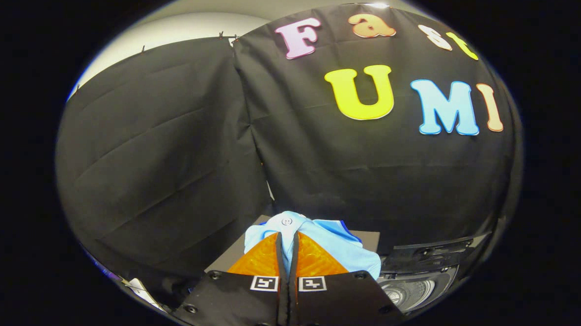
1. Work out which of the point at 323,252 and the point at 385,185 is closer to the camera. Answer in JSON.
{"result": "point at 323,252"}
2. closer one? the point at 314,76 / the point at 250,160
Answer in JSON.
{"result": "point at 314,76"}
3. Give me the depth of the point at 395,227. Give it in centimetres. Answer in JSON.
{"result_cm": 77.9}
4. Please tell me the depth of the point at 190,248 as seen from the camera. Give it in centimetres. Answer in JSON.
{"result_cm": 65.1}
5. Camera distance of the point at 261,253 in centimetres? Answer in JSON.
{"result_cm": 9.6}
